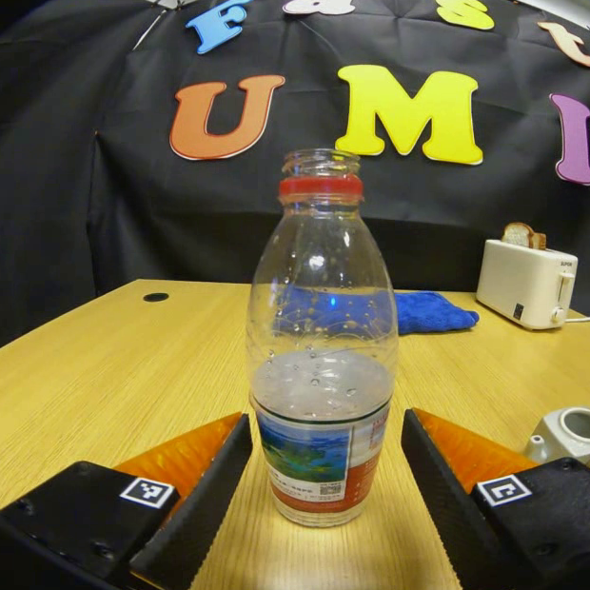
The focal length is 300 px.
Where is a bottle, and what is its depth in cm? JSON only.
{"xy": [323, 308], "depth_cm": 9.5}
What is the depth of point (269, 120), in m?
0.54
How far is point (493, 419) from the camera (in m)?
0.23
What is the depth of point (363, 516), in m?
0.14
